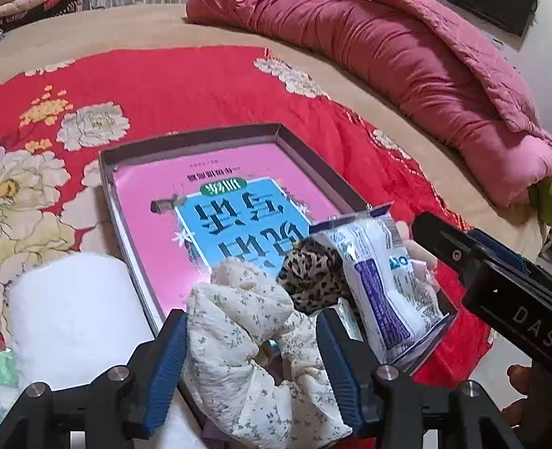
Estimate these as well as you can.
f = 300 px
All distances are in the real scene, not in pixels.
line length the spot at pixel column 190, row 237 to the spot at pixel column 363, row 125 ... 38.0 cm
measured depth of the spot at pixel column 89, row 111 ... 35.5 cm
the spot at pixel column 65, row 298 compared to the spot at pixel column 165, row 72, nearer ... The spot at pixel column 65, row 298
line length the spot at pixel column 89, row 111 to the spot at pixel column 165, row 72 ... 18.0 cm
the spot at pixel column 363, row 125 depth (from camera) ... 48.6 cm
deeper of the spot at pixel column 190, row 237 and the spot at pixel column 477, row 151 ... The spot at pixel column 477, row 151
